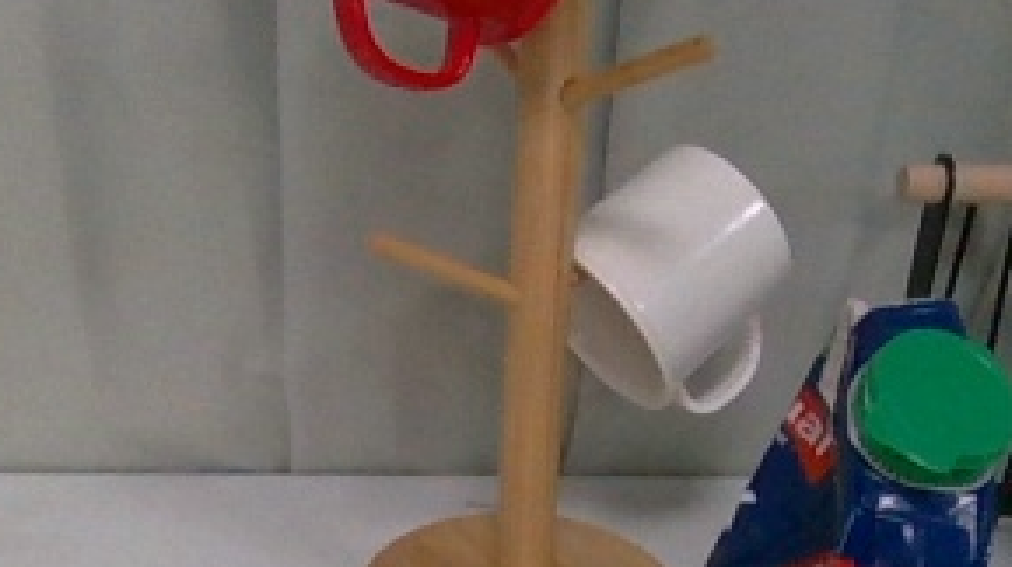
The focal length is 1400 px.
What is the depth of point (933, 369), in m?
0.279
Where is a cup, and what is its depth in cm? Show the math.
Location: (681, 253)
Edges: (635, 400), (713, 157)
Size in the image = √((713 − 635)² + (400 − 157)²) = 255 px
Physical size ≈ 9.0 cm
Depth = focal length × physical size / size in the image = 1400 × 9.0 / 255 = 49.4 cm
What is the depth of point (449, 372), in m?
0.597
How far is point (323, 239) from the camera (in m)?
0.549
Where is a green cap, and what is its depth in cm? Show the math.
Location: (936, 397)
Edges: (934, 330), (934, 484)
Size in the image = 484 − 330 = 154 px
Physical size ≈ 3.1 cm
Depth = focal length × physical size / size in the image = 1400 × 3.1 / 154 = 28.2 cm
